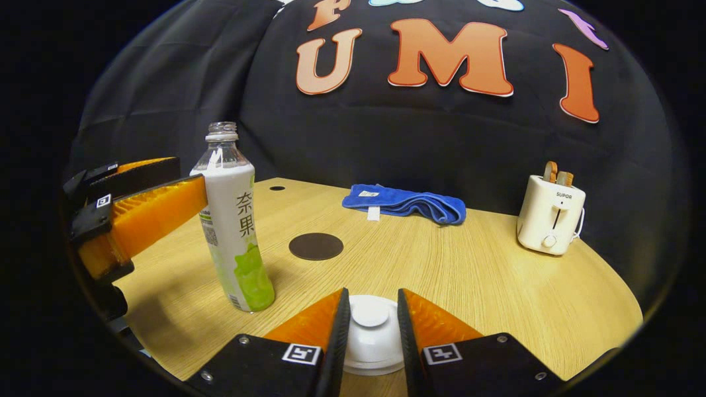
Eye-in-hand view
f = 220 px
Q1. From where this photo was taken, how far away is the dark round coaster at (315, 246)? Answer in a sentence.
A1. The range from the camera to the dark round coaster at (315, 246) is 362 millimeters.

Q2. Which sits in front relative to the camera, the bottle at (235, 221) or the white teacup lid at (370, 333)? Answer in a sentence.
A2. In the comparison between the bottle at (235, 221) and the white teacup lid at (370, 333), the closer to the camera is the white teacup lid.

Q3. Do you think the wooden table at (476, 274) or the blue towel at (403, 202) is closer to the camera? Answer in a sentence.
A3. Measured from the camera, the closer of the wooden table at (476, 274) and the blue towel at (403, 202) is the wooden table.

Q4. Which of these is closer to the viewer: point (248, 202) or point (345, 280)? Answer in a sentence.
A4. Between point (248, 202) and point (345, 280), the one more in the foreground is point (248, 202).

